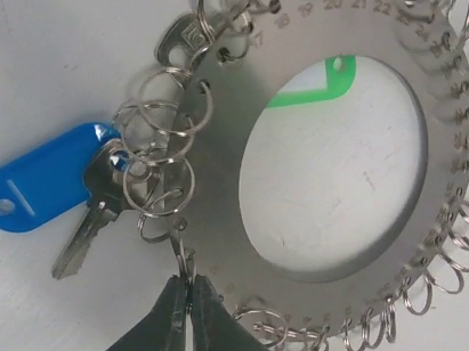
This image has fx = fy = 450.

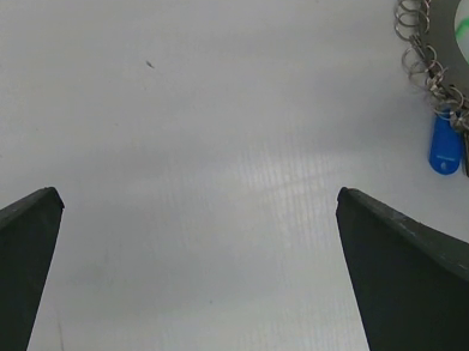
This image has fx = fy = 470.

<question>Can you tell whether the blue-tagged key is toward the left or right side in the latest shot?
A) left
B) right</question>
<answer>B</answer>
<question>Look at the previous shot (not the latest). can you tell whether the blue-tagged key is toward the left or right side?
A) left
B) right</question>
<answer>A</answer>
